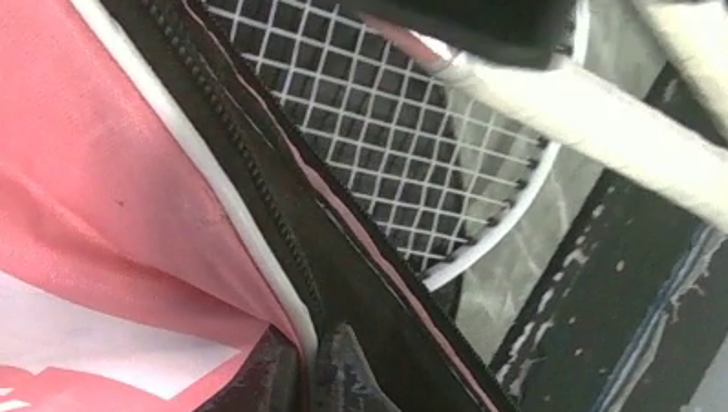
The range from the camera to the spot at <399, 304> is 8.3 in.
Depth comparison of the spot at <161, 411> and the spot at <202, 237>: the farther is the spot at <161, 411>.
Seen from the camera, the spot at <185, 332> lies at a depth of 6.6 in.
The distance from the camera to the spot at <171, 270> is 6.1 in.
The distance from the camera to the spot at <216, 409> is 3.8 in.
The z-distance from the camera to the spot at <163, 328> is 6.6 in.
